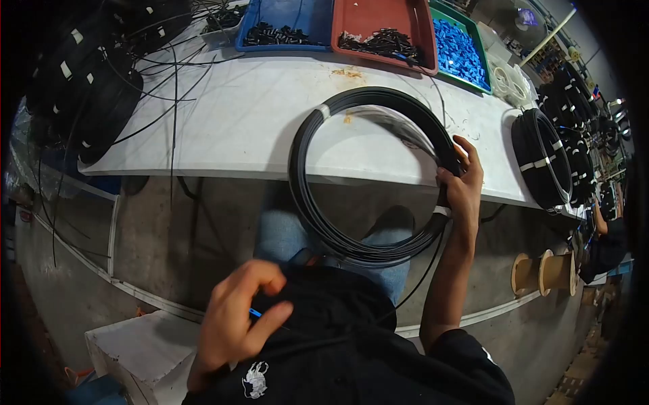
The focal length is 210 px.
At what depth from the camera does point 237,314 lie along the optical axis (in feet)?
0.546

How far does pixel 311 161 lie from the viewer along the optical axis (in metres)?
0.333

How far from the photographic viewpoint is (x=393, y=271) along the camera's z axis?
17.76 inches

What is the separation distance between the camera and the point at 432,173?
342mm

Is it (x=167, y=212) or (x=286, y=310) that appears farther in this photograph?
(x=167, y=212)

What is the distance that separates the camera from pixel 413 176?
1.110ft

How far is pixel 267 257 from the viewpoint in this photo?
44.6 cm

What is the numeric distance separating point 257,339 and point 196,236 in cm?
103.1

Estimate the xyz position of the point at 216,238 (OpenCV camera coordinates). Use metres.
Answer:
(-0.538, 0.172, 0.947)

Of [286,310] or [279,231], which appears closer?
[286,310]

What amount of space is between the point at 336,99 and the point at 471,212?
0.269 m

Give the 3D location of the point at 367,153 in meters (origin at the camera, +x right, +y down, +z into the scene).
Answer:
(0.076, -0.087, 0.342)

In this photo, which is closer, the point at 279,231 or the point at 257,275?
the point at 257,275

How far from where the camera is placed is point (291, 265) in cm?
43.9

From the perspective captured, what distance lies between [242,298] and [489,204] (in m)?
1.571

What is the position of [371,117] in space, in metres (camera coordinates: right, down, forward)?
(0.091, -0.164, 0.360)

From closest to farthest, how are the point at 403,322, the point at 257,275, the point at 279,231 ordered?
the point at 257,275 < the point at 279,231 < the point at 403,322

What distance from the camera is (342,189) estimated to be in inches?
42.49

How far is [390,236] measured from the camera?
539mm

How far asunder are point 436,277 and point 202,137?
49.2 centimetres

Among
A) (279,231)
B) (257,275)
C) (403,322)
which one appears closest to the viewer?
(257,275)

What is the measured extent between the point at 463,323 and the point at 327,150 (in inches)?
50.14

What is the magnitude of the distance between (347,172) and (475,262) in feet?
4.107
